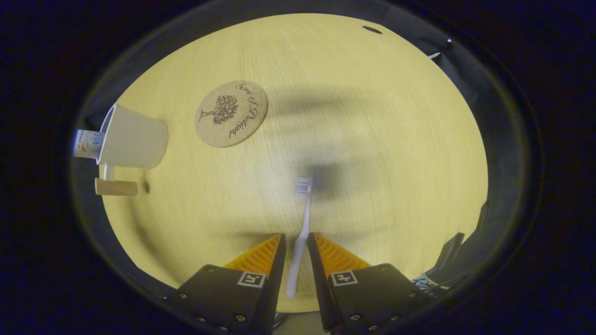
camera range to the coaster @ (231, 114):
0.151 m.
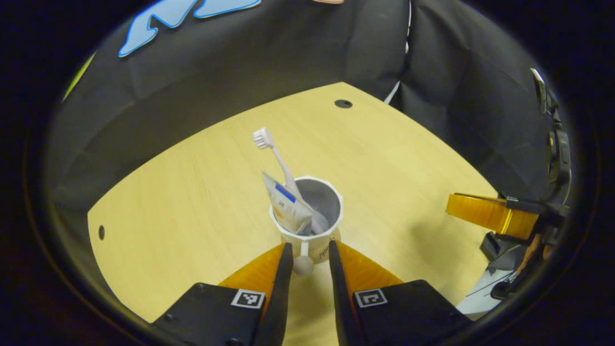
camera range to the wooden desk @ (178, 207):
0.297 m.
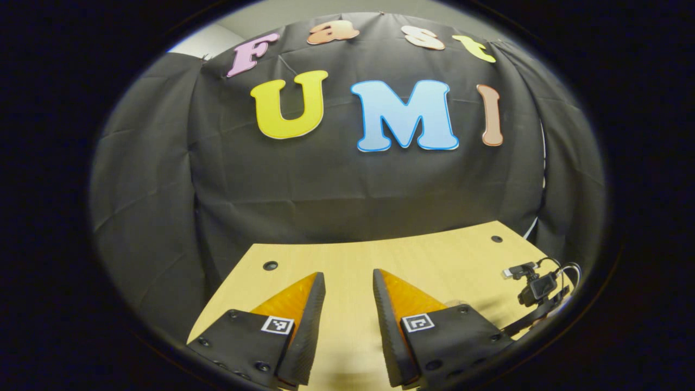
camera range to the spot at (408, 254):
0.602 m.
